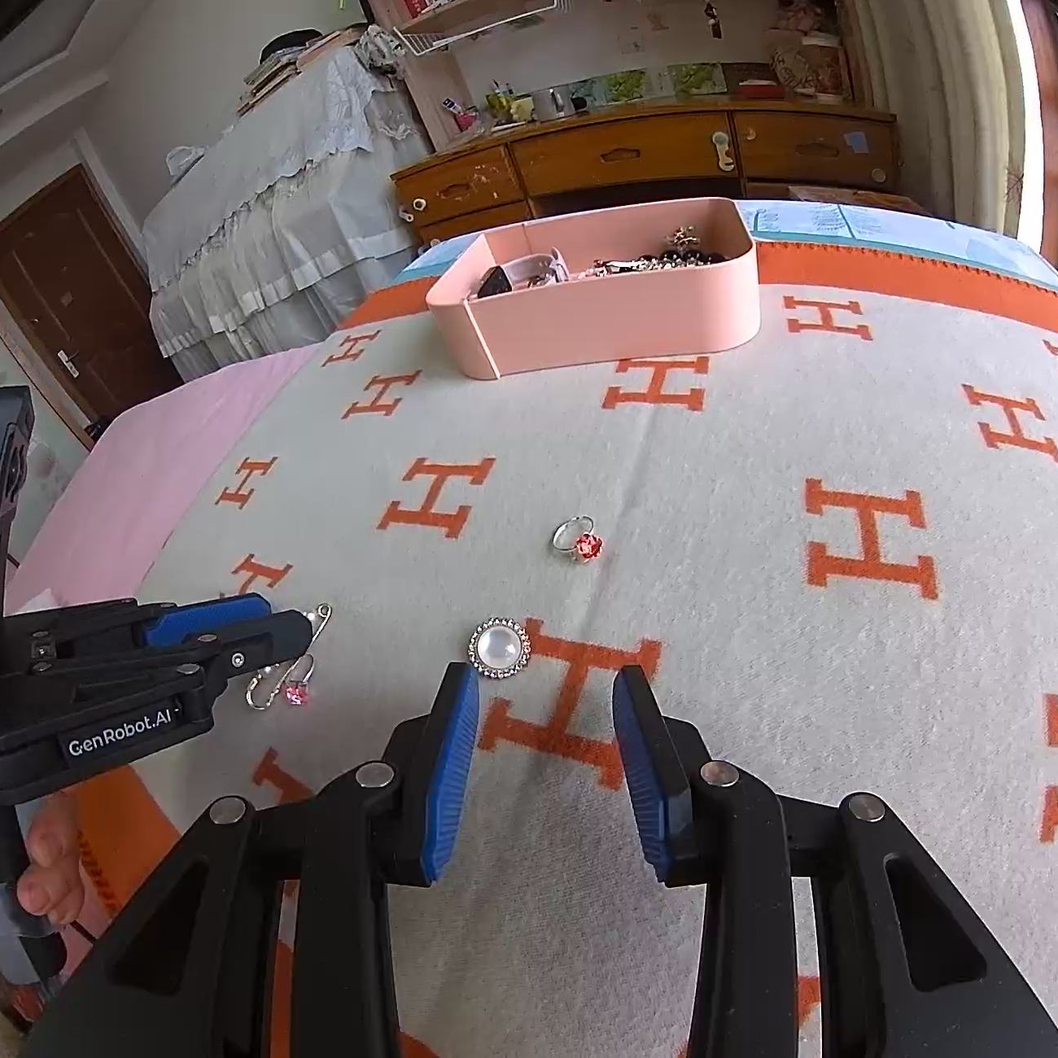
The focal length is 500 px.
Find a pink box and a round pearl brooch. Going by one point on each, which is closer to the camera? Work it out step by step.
Pink box: pixel (603, 325), depth ≈ 21.9 cm
Round pearl brooch: pixel (499, 646), depth ≈ 15.5 cm
Comparison: 15.5 < 21.9
Closer: round pearl brooch
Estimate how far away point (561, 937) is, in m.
0.101
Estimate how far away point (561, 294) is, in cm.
20.9
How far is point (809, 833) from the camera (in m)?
0.065
